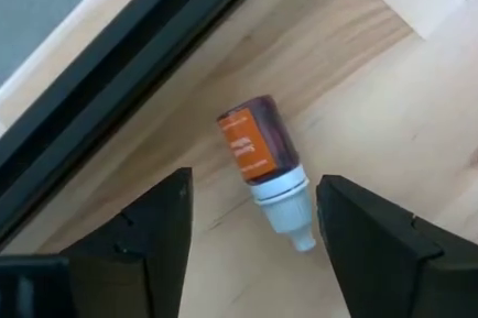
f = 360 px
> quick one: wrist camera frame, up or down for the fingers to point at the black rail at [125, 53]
up
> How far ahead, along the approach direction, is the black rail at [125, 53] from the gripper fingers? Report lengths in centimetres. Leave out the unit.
1.1
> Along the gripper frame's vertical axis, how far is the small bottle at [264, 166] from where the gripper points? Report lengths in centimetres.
0.8 up
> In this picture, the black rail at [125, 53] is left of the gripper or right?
left
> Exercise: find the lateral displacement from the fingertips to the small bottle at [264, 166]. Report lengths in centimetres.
0.1 right
